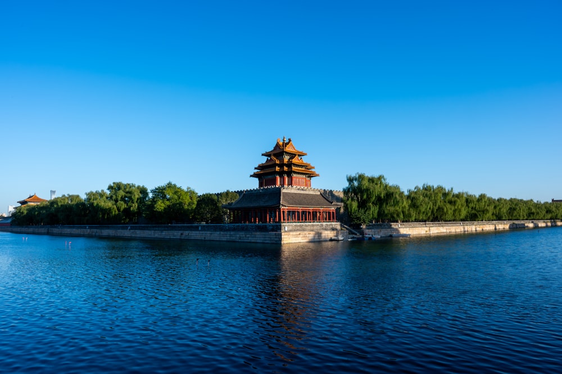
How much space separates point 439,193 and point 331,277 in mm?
58069

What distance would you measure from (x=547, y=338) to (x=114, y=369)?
45.8ft

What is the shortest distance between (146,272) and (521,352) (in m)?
24.1

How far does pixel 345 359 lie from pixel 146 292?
44.8ft

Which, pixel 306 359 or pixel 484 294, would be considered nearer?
pixel 306 359

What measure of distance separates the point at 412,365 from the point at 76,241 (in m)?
68.2

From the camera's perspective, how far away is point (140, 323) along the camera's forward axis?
15047mm

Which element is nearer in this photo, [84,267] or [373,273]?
[373,273]

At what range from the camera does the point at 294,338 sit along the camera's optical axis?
42.8 feet

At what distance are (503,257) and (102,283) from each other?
33.2 m

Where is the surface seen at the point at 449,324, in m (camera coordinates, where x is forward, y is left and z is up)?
(14.11, -6.46, -5.25)

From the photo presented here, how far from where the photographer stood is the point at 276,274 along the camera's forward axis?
25297mm

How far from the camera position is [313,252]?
37469 millimetres

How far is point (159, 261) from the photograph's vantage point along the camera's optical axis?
34188 mm

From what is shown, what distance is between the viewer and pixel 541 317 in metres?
14.7

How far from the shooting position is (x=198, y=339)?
13.0m

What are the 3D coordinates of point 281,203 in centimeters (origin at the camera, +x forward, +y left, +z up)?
(5269, -12, -241)

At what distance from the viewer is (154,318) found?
51.3 ft

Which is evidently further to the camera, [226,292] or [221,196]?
[221,196]

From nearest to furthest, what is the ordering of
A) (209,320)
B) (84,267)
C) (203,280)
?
(209,320) < (203,280) < (84,267)

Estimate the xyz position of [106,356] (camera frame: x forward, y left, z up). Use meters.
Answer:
(11.66, 5.52, -5.37)

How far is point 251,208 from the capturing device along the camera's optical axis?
190 ft

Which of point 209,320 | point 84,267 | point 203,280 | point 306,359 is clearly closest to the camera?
point 306,359
